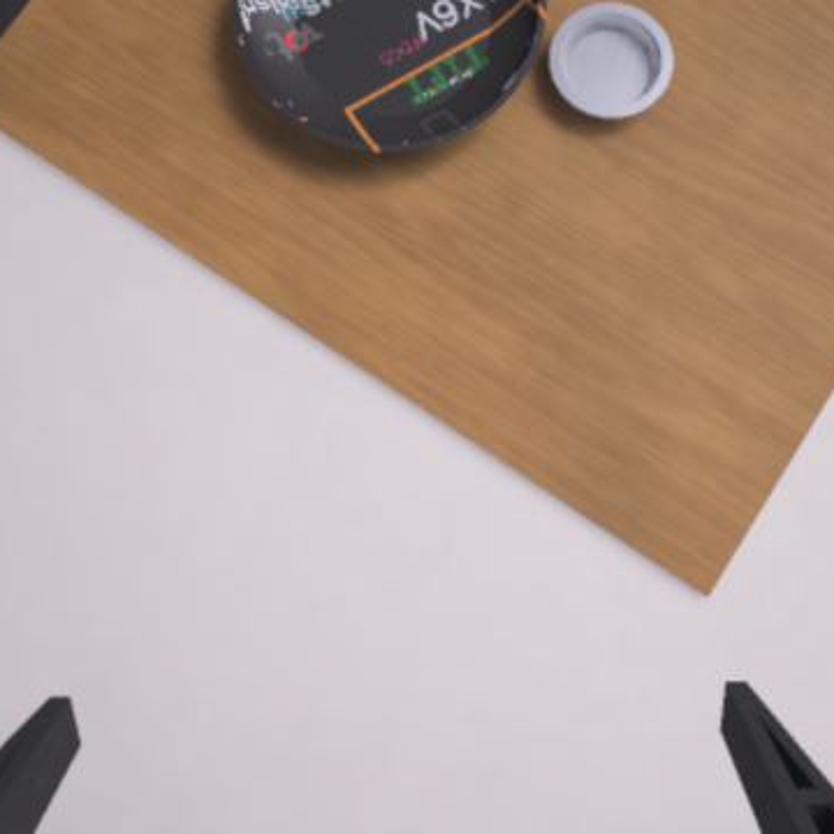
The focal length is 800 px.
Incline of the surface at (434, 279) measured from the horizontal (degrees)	0 deg
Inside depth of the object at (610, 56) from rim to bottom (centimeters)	0.8 cm
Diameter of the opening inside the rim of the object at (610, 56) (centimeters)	4.4 cm
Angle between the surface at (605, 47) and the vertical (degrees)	90 deg
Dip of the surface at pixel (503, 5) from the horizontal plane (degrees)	28 deg
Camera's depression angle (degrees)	83 deg
